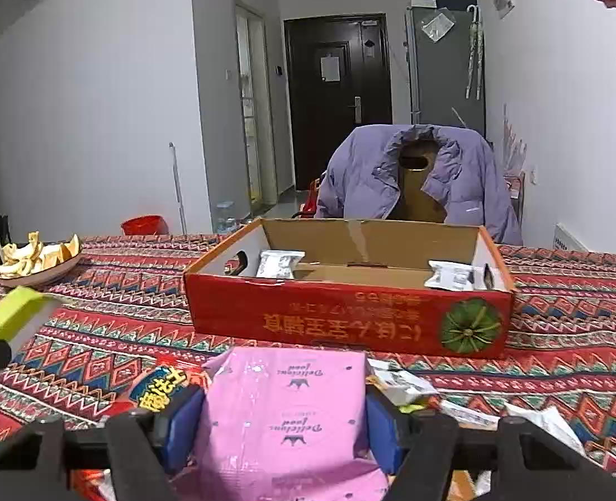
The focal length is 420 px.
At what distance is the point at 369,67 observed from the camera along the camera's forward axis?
14.462 feet

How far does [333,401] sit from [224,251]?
404mm

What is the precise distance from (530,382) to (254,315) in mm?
274

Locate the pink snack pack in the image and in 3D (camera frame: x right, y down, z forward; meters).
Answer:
[287, 417], at (-0.006, 0.048, 0.113)

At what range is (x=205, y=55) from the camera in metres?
2.752

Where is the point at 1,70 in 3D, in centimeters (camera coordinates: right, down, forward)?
(-284.2, -182.4, 289.0)

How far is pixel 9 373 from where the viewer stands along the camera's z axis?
34.9 cm

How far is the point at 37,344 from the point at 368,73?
467.2 centimetres

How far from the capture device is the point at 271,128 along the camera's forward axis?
4341 millimetres

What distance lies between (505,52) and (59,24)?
331.7 centimetres

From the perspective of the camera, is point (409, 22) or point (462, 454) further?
point (409, 22)

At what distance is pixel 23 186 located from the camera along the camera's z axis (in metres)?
3.260

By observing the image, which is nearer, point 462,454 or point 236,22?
point 462,454

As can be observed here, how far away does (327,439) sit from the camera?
10.7 centimetres

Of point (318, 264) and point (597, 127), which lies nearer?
point (318, 264)

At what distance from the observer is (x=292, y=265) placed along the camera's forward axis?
0.552 meters

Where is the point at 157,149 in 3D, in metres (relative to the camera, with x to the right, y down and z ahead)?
(-1.098, -0.767, 2.878)

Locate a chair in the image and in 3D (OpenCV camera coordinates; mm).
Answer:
(415,177), at (340, -234, 1274)

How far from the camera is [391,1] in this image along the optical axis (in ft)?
13.211
